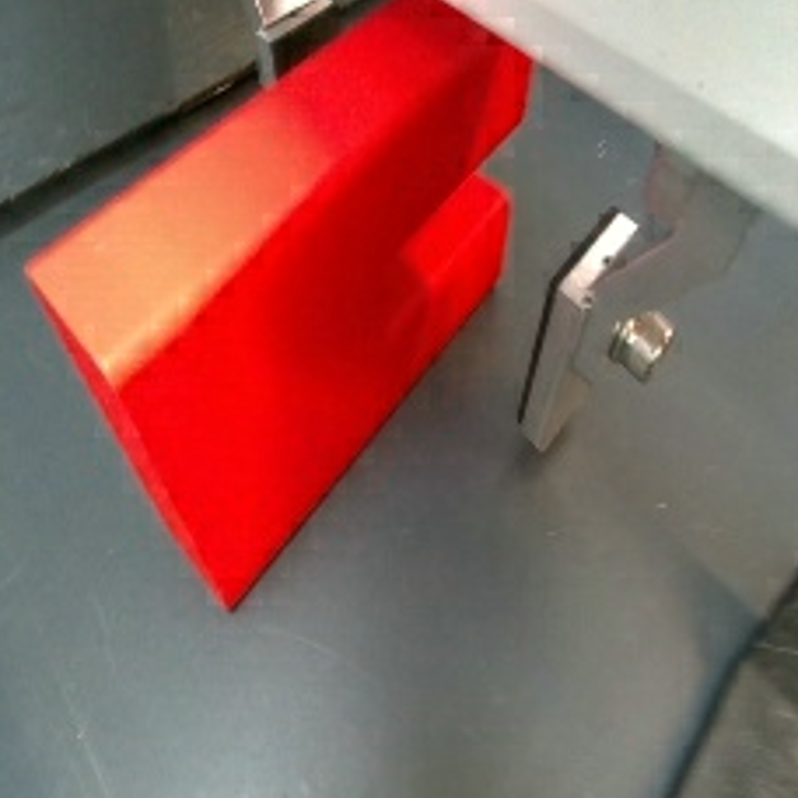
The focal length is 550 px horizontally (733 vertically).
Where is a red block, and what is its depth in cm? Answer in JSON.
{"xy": [250, 313], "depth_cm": 8.3}
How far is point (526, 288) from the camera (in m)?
0.16
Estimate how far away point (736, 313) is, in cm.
15.6
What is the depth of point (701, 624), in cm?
11.5
